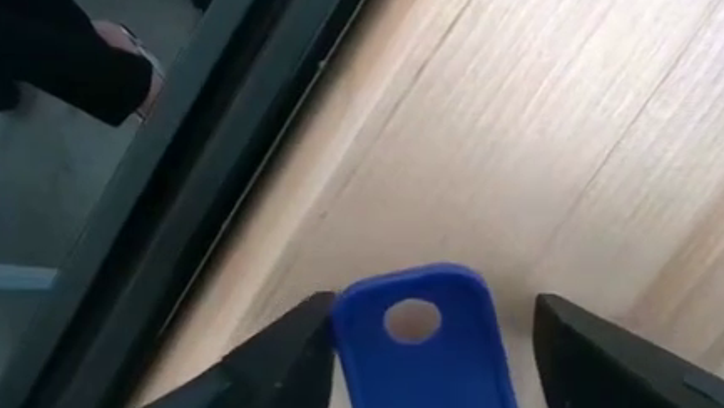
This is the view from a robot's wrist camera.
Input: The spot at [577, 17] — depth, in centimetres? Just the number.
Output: 10
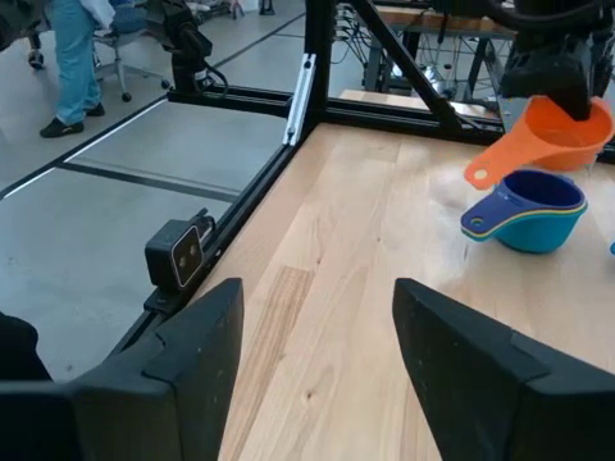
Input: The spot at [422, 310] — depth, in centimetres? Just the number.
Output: 9
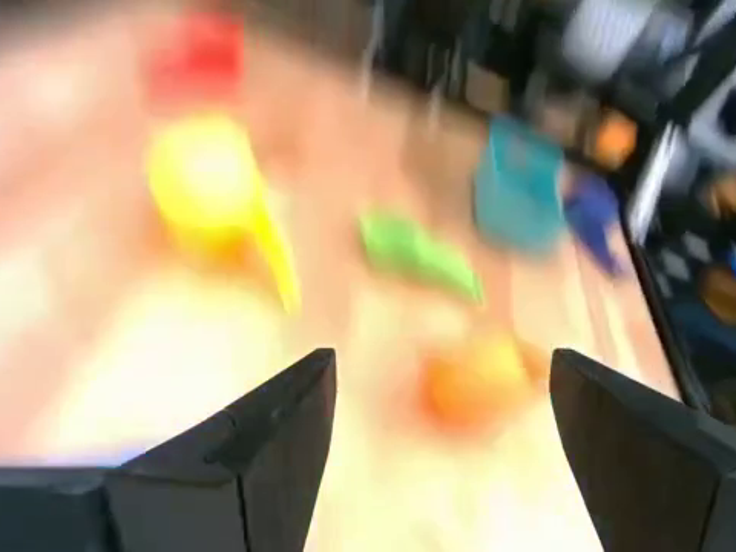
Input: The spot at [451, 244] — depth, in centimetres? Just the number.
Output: 49
